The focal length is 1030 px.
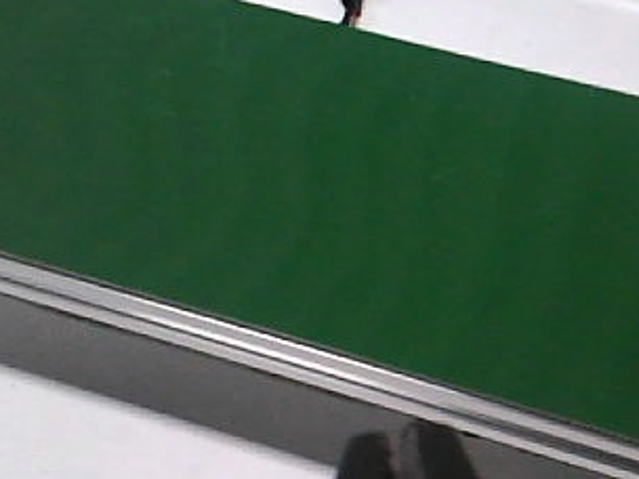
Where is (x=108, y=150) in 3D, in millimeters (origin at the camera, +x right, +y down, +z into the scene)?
(-74, -31, 371)

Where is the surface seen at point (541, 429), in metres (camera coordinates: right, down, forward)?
(0.065, 0.056, 0.300)

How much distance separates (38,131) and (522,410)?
0.648ft

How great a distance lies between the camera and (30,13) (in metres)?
0.421

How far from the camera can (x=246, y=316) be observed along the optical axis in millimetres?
323

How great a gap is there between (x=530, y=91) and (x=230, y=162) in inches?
4.59

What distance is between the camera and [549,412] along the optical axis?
11.75 inches

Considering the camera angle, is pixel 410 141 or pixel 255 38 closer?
pixel 410 141

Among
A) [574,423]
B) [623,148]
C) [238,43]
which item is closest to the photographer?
[574,423]

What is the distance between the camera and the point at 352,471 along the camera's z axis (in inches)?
3.99

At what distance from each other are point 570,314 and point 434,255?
48 millimetres

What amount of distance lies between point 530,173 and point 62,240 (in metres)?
0.160

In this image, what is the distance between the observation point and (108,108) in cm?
38.5

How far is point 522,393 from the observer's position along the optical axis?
30.3 cm

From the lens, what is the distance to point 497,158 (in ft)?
1.195

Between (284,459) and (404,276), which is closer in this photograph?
(404,276)

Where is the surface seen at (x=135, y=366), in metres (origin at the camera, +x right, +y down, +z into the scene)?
(-0.062, 0.043, 0.359)

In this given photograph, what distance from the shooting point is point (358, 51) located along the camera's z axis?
1.320 feet

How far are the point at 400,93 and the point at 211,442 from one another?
0.145m

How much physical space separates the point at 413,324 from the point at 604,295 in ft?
0.206

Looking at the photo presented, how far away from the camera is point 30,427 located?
38.1 cm

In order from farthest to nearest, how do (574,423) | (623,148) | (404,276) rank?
(623,148) > (404,276) > (574,423)

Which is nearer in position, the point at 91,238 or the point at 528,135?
the point at 91,238
